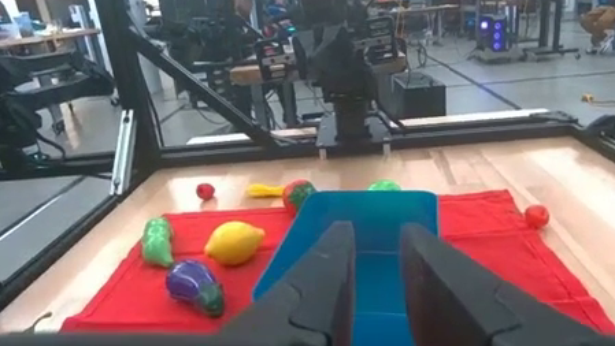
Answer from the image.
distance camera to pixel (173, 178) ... 749 millimeters
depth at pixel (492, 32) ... 4474 millimeters
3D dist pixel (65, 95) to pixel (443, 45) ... 4270 millimeters
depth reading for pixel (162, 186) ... 720 millimeters
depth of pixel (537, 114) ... 800 millimeters
